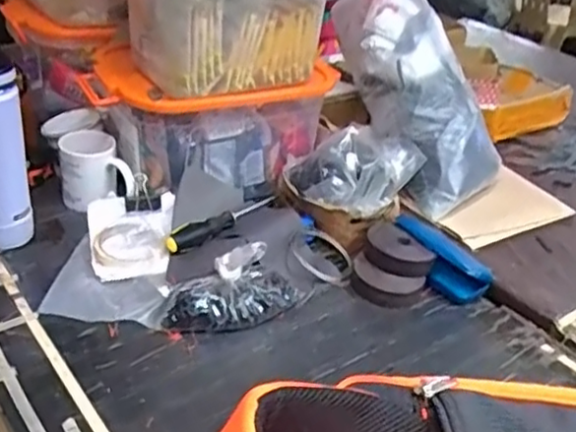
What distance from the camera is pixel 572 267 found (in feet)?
3.15

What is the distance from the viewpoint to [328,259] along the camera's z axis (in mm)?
937

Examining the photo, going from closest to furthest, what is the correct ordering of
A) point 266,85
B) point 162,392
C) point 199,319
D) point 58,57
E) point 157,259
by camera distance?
point 162,392, point 199,319, point 157,259, point 266,85, point 58,57

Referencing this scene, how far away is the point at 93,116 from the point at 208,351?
45.7cm

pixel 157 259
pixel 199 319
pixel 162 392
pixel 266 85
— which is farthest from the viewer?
pixel 266 85

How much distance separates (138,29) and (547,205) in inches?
26.19

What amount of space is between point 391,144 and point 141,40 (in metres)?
0.39

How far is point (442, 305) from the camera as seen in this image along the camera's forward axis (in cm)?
88.4

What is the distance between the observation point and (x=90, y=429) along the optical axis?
25.66 inches

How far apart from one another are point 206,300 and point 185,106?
28.2cm

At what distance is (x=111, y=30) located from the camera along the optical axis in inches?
41.15

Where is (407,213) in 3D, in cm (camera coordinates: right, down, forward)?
(17.1, -0.4, 97.7)

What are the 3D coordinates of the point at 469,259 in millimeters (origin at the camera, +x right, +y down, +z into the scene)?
(249, 60, 937)

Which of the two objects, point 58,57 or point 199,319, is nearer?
point 199,319

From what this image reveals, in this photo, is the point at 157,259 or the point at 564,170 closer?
the point at 157,259

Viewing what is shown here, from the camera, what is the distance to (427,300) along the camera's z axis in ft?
2.91

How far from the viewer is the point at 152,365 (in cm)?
72.8

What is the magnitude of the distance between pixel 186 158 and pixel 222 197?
85mm

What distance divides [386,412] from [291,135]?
655 millimetres

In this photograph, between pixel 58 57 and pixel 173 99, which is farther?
pixel 58 57

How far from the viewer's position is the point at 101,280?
0.83 m

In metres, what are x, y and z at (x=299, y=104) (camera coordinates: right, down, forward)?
(0.017, -0.164, 1.004)

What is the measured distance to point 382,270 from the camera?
900 millimetres
